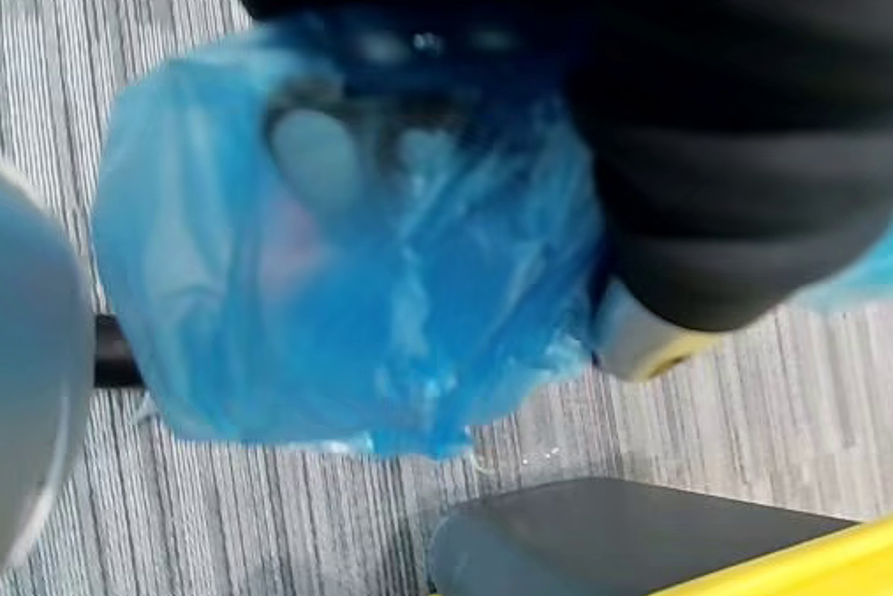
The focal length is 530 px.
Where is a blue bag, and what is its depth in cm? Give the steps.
Location: (346, 216)
Endpoints: (93, 222), (599, 239)
Size in the image = √((599 − 93)² + (239 − 222)²) = 506 px
True size ≈ 7.2 cm
Distance from the camera = focal length × true size / size in the image = 530 × 7.2 / 506 = 7.5 cm
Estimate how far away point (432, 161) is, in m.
0.08
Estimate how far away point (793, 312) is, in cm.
89.3
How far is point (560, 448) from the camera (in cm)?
68.6
